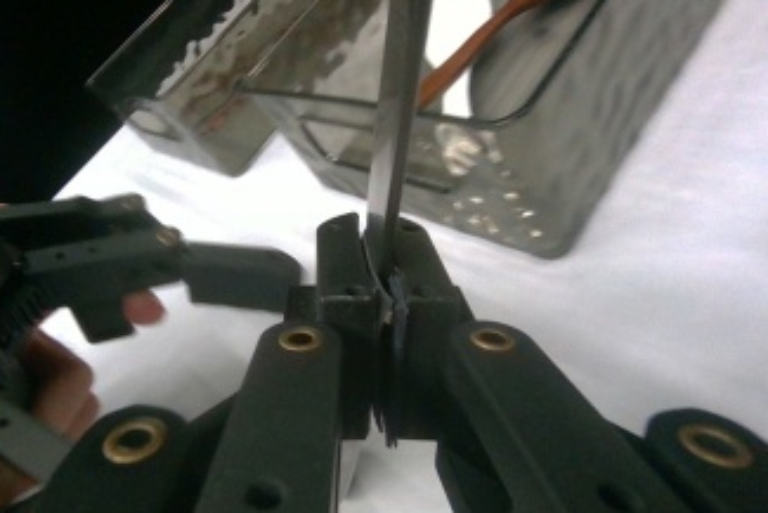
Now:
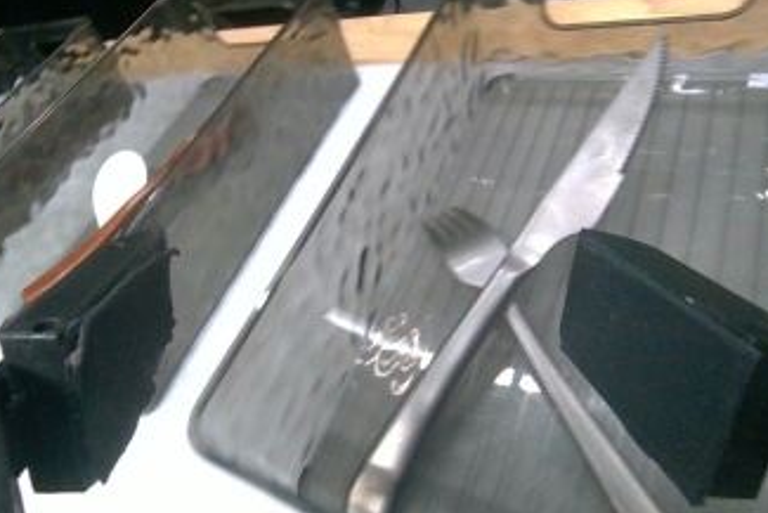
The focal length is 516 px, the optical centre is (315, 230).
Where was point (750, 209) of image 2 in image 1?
out of view
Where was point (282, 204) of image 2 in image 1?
[715, 18]
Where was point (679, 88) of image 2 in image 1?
out of view
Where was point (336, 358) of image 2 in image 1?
out of view
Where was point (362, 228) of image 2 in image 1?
out of view
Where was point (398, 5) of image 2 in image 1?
out of view
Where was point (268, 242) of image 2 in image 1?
[702, 63]
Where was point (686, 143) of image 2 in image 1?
out of view
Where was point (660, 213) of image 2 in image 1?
out of view
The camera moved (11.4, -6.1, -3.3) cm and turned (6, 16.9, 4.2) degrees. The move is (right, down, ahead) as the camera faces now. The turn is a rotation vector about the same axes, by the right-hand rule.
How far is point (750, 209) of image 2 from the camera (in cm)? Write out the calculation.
Match in image 1: out of view, so can't triangulate
Estimated depth: about 20.2 cm
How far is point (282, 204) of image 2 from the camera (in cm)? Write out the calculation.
Match in image 1: (715, 18)
Lens distortion: small
With the camera's turn undone = (715, 18) rotated by (-6, -16.9, -4.2) degrees = (492, 87)
Disparity in x = 492 - 282 = 210 px
Pixels from centre = 492 - 315 = 177 px
Depth = (focal length * move right - pixels from centre * move ahead) / disparity = (516 * 11.4 - 177 * (-3.3)) / 210 = (5882.4 - (-584.1)) / 210 = 6466.5 / 210 = 30.8 cm
